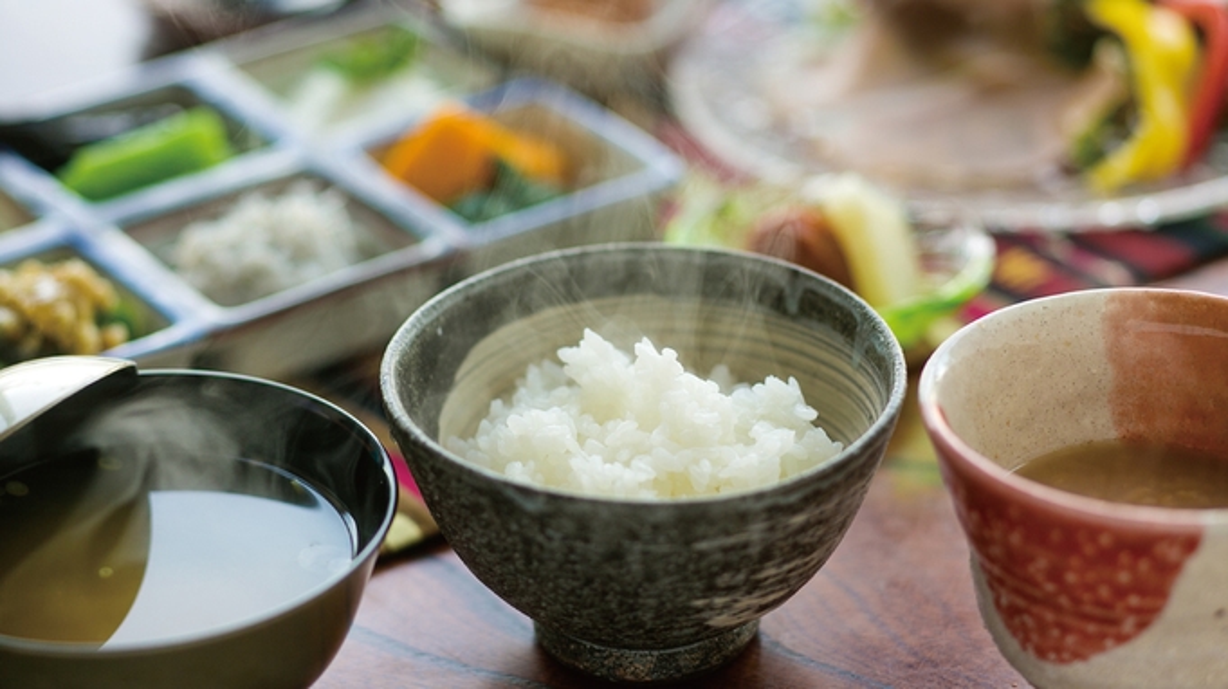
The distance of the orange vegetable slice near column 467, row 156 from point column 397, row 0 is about 17.6 centimeters.
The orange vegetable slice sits 60.9 centimeters from the camera.
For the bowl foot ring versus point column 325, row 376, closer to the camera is the bowl foot ring.
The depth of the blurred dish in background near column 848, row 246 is 52.4 centimeters.
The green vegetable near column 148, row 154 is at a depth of 60.7 centimeters.
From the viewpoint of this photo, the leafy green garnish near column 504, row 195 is 59.8 centimeters away.
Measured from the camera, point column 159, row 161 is 60.9 centimeters away.
